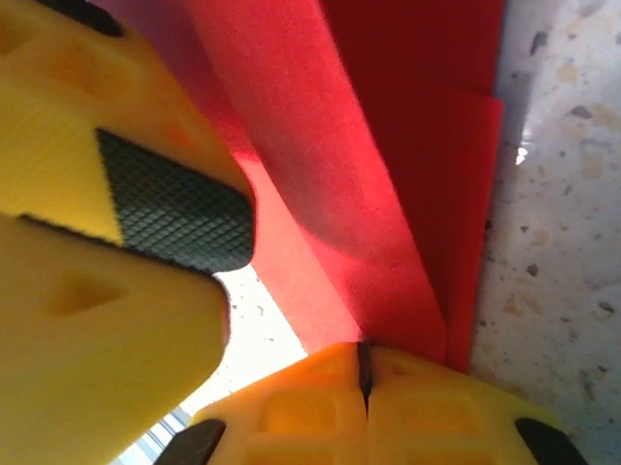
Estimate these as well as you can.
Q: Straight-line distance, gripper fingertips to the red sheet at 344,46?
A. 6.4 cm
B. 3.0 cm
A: A.
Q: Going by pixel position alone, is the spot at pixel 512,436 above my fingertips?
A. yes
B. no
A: B.
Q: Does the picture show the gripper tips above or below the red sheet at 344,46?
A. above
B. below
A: B.
